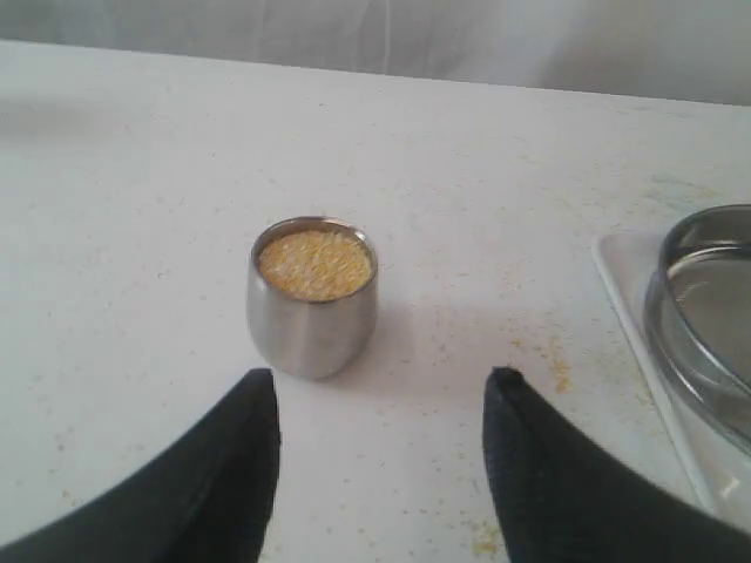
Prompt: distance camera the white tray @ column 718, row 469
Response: 32.5 centimetres

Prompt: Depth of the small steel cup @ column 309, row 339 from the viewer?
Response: 29.2 centimetres

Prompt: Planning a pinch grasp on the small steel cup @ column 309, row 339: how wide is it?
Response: 6.8 centimetres

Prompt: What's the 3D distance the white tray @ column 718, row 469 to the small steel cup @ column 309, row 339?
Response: 24.0 centimetres

